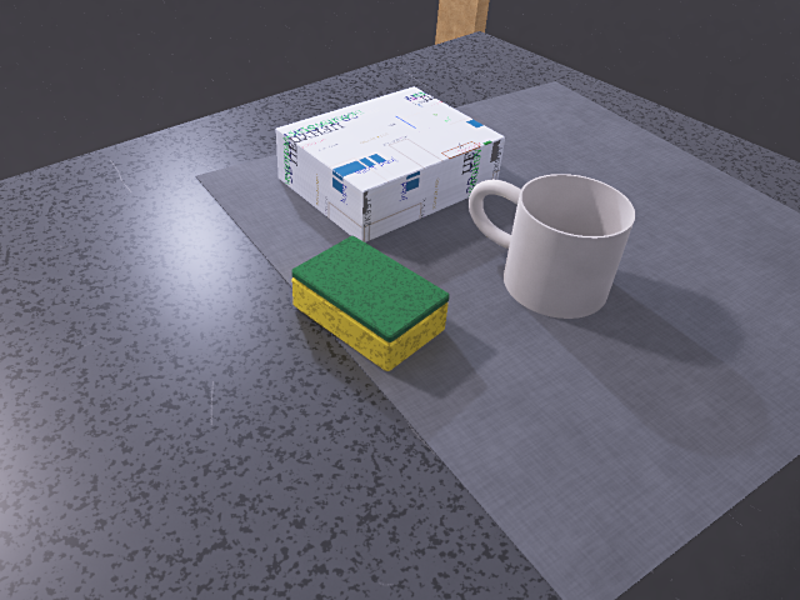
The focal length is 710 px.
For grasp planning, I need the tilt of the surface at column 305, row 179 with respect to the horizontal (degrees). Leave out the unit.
90

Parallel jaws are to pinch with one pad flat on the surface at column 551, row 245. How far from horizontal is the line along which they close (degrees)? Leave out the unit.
0

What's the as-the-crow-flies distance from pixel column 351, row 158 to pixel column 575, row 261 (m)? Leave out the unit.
0.184

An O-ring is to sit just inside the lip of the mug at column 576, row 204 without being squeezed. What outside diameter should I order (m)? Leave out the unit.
0.071

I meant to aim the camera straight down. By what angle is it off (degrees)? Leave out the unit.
49

